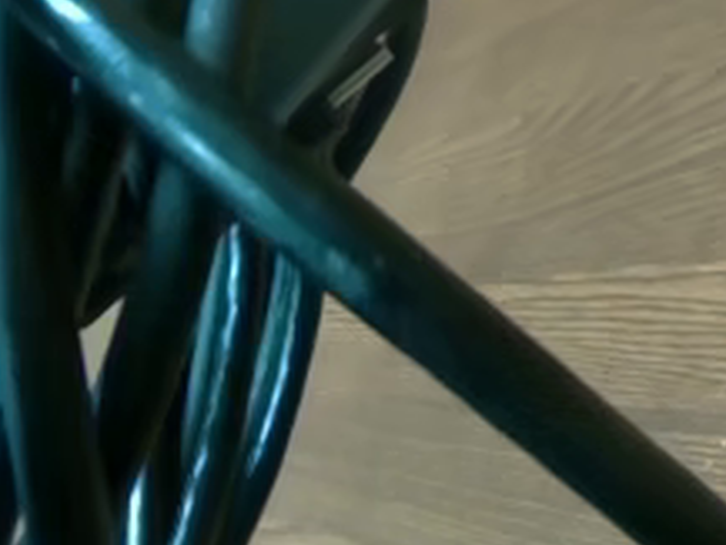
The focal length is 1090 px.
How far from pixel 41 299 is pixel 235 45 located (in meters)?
0.03

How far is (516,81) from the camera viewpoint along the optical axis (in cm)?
71.7

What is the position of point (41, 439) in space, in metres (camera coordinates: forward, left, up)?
(0.090, 0.025, -0.013)

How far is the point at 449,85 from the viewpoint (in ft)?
2.63

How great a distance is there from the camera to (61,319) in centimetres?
9.1

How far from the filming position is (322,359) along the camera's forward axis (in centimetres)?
77.1

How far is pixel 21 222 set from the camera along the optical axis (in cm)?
9.0

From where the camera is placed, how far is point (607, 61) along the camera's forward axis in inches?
25.08

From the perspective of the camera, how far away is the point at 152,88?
0.08m

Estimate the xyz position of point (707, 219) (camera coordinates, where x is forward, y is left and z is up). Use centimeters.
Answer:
(50.7, -16.6, 2.6)

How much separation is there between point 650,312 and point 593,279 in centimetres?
5.3

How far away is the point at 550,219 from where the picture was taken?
617 millimetres

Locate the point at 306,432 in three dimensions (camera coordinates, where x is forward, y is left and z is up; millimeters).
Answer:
(746, 35, -106)

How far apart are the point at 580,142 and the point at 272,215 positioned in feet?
1.86

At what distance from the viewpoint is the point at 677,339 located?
1.604ft
